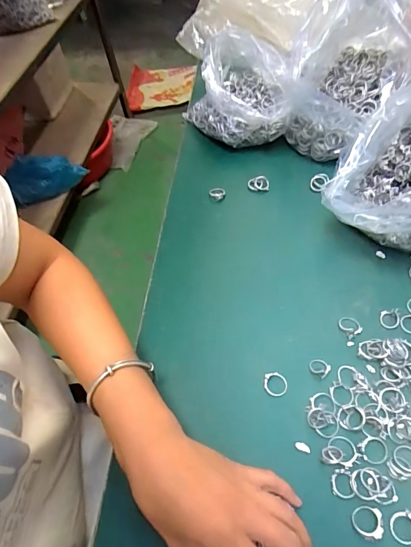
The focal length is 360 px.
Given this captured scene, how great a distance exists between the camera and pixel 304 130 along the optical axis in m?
0.503

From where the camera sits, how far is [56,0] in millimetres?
1151

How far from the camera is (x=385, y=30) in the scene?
0.479 metres

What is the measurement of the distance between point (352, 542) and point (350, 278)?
24.2 centimetres

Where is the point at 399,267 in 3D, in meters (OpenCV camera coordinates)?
(0.219, -0.007, 0.413)

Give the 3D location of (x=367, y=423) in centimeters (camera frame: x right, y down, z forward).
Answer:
(14.0, 13.0, 31.4)

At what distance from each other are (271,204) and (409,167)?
15.8 centimetres

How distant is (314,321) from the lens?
378 millimetres

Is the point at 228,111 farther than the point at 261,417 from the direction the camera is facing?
Yes

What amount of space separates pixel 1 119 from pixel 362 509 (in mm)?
1534

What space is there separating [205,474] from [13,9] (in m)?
1.319

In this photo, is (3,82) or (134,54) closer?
(3,82)

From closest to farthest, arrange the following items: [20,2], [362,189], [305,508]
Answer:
[305,508] → [362,189] → [20,2]

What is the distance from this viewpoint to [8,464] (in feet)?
0.665

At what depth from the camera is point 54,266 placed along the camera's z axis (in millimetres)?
328

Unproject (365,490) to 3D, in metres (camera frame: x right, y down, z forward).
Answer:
(0.125, 0.170, 0.285)

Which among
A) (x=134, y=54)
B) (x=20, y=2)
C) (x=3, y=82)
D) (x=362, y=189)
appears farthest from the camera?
(x=134, y=54)

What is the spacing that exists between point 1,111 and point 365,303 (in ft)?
4.651

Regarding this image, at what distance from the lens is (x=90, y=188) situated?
4.933 feet

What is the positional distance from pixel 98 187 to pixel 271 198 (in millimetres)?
1211

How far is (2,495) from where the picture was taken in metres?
0.202

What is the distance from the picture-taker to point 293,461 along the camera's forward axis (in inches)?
12.05
